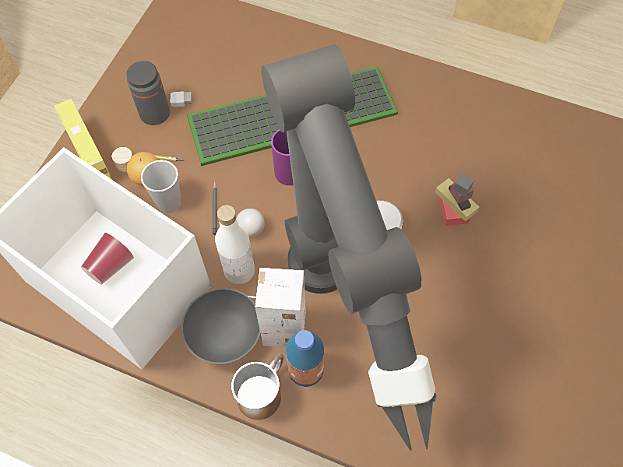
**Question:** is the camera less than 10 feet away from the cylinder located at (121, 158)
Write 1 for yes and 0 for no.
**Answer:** 1

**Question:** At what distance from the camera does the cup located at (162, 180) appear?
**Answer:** It's 4.9 feet away.

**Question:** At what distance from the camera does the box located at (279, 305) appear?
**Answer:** Roughly 4.0 feet from the viewpoint.

